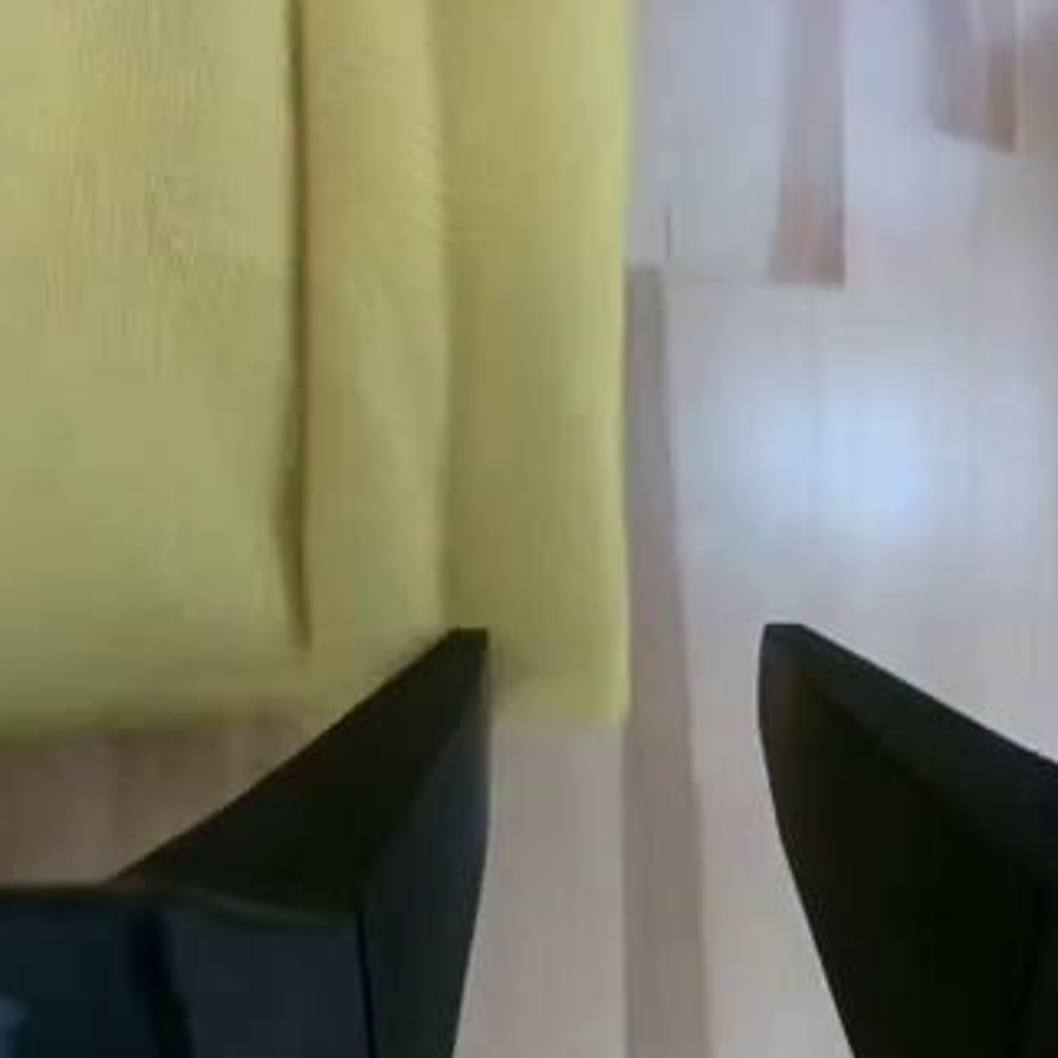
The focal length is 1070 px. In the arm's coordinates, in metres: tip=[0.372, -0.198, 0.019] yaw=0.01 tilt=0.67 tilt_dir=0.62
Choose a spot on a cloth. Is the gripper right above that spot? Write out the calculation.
Cloth: pixel (563, 629)
Where the gripper would land: (545, 660)
Gap right in the image ≈ 0.003 m
Gap up in the image ≈ 0.003 m
Image right, in the arm's axes = (cos(yaw), sin(yaw)) = (cos(0.01), sin(0.01)) = (1.000, 0.010)
Image up, in the arm's axes = (-sin(yaw), cos(yaw)) = (-0.010, 1.000)
Move = gap right × image right + gap up × image up = 0.003 × (1.000, 0.010) + 0.003 × (-0.010, 1.000) = (0.003, 0.003) m
New position = tip + move = (0.372, -0.198) + (0.003, 0.003) = (0.375, -0.195) m
Distance to move = √(0.003² + 0.003²) = 0.004 m
Lined up (within 0.02 m)? 0.004 < 0.02, so yes
